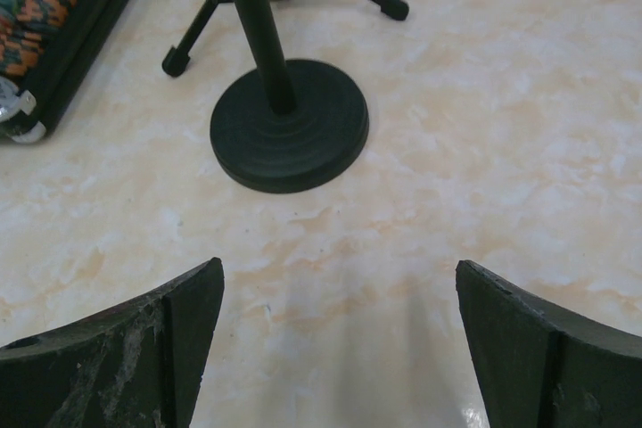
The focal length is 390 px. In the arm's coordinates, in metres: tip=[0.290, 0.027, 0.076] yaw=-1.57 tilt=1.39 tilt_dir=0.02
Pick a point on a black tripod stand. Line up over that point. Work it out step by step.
Black tripod stand: at (290, 113)
Where the gripper would land: (354, 318)
Error right in the image ~ -0.039 m
Error up in the image ~ 0.129 m
Image right, in the arm's axes = (cos(yaw), sin(yaw)) = (cos(-1.57), sin(-1.57)) = (0.001, -1.000)
Image up, in the arm's axes = (-sin(yaw), cos(yaw)) = (1.000, 0.001)
Move = error right * image right + error up * image up = -0.039 * (0.001, -1.000) + 0.129 * (1.000, 0.001) = (0.129, 0.039) m
Goal = tip + move = (0.290, 0.027) + (0.129, 0.039) = (0.419, 0.066) m
Distance to move = sqrt(0.129**2 + 0.039**2) = 0.135 m
Lined up before moving (within 0.02 m)? 0.135 >= 0.02, so no
